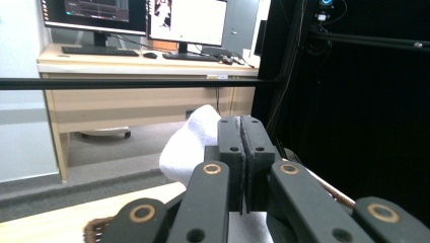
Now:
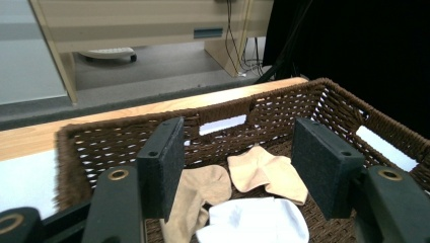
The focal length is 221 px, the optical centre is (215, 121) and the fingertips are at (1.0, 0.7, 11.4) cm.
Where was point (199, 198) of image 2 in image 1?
out of view
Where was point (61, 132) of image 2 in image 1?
[88, 226]
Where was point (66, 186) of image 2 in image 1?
out of view
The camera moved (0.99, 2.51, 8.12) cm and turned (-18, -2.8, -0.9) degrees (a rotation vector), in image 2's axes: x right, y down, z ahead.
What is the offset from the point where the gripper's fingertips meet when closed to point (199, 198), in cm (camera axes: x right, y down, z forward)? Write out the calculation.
In image 1: out of view, so can't triangulate
Depth ≈ 26.9 cm
Right of the camera = (x - centre x) × depth / focal length = (199 - 215) × 26.9 / 221 = -1.9 cm
Down from the camera = (y - centre y) × depth / focal length = (198 - 121) × 26.9 / 221 = 9.4 cm
From the fingertips = (right, down, depth) - fingertips = (-1.9, 9.4, 26.9) - (1.0, 0.7, 11.4) = (-2.9, 8.7, 15.5) cm
Would closing now pinch that exact spot? no
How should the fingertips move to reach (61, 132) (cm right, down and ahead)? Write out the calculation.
In image 1: (88, 226)
Lens distortion: small
With the camera's turn undone = (88, 226) rotated by (18, 2.8, 0.9) degrees = (111, 147)
Shift in x = 111 - 61 = 50 px
Pixels from centre = 111 - 215 = -104 px
Depth = (focal length × move right - pixels from centre × move ahead) / shift = (221 × 0.99 - (-104) × 8.12) / 50 = (218.79 - (-844.48)) / 50 = 1063.27 / 50 = 21.3 cm
Right of the camera = (x - centre x) × depth / focal length = (61 - 215) × 21.3 / 221 = -14.8 cm
Down from the camera = (y - centre y) × depth / focal length = (132 - 121) × 21.3 / 221 = 1.1 cm
From the fingertips = (right, down, depth) - fingertips = (-14.8, 1.1, 21.3) - (1.0, 0.7, 11.4) = (-15.8, 0.4, 9.9) cm
Would closing now pinch that exact spot? no
